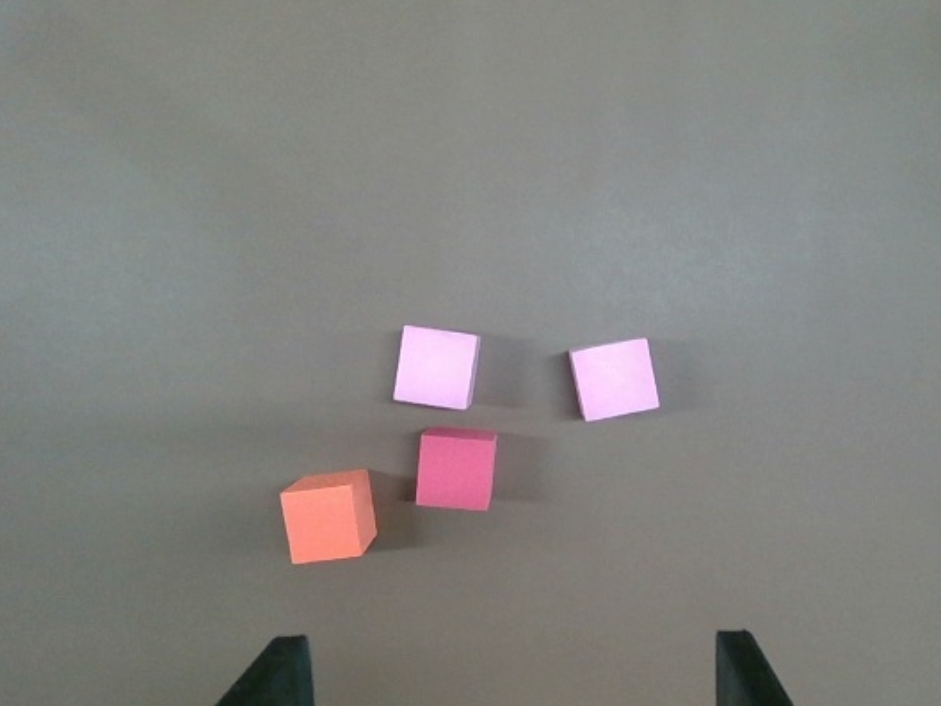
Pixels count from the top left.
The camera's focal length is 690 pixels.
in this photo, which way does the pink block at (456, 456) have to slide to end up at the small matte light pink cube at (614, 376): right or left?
right
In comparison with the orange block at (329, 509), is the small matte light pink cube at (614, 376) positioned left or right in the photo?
right
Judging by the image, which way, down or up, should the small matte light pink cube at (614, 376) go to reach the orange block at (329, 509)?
down
